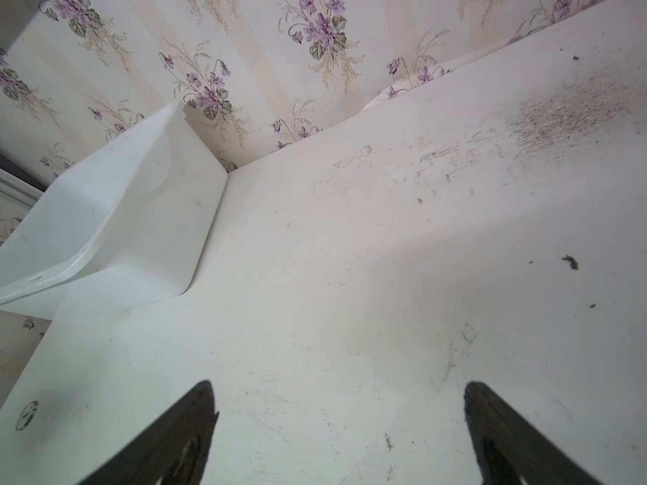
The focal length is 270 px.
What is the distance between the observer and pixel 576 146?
0.248m

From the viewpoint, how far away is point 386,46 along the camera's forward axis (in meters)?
0.419

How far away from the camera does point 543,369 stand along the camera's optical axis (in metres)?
0.182

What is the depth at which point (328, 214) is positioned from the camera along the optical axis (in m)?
0.369

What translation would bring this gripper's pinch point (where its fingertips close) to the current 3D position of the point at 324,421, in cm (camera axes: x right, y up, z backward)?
(-0.3, -9.7, -14.5)

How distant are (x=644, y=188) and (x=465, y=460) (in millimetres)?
243

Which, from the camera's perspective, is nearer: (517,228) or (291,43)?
(517,228)

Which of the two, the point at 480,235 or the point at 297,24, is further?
the point at 297,24

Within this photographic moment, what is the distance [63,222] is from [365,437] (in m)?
0.750

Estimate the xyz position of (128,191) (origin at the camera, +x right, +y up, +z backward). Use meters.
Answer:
(-0.242, 0.060, -0.352)

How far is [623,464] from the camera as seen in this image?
14.6 cm

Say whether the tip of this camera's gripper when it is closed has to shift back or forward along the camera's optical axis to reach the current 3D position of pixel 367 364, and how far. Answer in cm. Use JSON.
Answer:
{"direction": "forward", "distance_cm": 15.0}

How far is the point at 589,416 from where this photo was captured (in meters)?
0.161

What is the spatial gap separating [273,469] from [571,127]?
41.6 cm

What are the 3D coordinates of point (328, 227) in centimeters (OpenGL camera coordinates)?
(0.8, 1.8, -35.7)

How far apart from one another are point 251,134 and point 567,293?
1.758 feet

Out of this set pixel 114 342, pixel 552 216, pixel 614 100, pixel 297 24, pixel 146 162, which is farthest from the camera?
pixel 114 342

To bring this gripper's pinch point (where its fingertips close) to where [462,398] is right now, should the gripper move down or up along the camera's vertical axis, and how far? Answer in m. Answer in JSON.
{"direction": "down", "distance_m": 0.059}

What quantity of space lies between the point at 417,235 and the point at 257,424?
0.239 meters

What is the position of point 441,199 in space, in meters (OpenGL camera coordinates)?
(0.131, 0.045, -0.293)

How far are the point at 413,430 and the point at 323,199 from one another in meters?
0.276

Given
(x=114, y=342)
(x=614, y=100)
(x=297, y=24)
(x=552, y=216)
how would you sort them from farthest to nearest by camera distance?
1. (x=114, y=342)
2. (x=297, y=24)
3. (x=614, y=100)
4. (x=552, y=216)

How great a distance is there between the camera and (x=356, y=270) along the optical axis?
30.1cm

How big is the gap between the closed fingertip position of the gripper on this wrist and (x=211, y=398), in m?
0.042

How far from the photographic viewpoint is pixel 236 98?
1.657ft

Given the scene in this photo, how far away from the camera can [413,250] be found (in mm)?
279

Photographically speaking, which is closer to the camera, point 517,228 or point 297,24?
point 517,228
